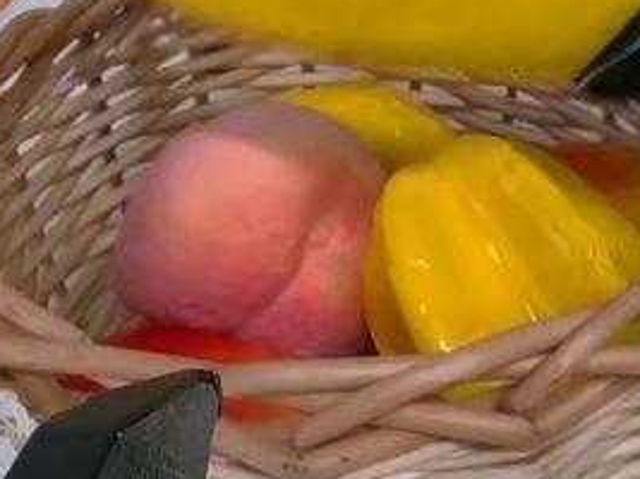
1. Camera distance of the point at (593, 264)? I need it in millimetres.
189 millimetres
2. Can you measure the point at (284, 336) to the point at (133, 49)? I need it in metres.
0.100 metres
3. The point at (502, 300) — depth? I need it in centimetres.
19.0 centimetres
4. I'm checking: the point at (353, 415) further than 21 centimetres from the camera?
no
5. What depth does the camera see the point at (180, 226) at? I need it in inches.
9.1 inches
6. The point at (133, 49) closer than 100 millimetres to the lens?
no
